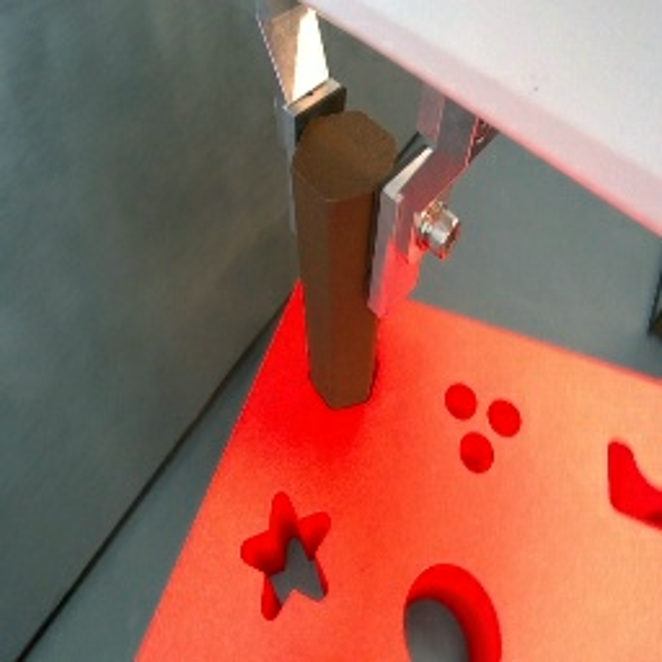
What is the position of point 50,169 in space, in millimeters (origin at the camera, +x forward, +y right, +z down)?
(209, -142, -64)

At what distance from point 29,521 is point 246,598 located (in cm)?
12.3

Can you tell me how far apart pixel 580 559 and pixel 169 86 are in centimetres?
28.0

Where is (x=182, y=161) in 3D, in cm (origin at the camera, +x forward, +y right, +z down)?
(24.8, -8.7, -7.9)

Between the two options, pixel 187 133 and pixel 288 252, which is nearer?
pixel 187 133

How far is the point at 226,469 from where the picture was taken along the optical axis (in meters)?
0.186

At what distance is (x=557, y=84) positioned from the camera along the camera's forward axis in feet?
0.205

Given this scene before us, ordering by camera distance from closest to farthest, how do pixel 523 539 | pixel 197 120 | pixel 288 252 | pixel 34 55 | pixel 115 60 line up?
1. pixel 523 539
2. pixel 34 55
3. pixel 115 60
4. pixel 197 120
5. pixel 288 252

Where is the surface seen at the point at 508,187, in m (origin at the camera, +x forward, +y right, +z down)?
(0.338, 0.155, -0.092)

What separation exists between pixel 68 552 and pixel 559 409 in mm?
252

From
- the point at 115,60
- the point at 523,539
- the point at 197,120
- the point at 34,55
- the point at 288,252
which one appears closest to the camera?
the point at 523,539

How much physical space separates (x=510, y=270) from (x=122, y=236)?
0.855 ft

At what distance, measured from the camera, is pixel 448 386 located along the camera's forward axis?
0.653 feet

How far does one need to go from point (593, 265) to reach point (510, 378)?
0.500ft

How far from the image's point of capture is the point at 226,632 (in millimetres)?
155

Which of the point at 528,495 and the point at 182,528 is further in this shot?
the point at 182,528

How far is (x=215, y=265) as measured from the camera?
0.849 ft

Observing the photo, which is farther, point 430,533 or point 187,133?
point 187,133

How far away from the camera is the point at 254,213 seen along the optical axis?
275 mm

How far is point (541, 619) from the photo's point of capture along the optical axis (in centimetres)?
15.1

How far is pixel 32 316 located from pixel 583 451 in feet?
0.880

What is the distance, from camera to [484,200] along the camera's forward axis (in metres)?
0.332

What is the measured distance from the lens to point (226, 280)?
263mm
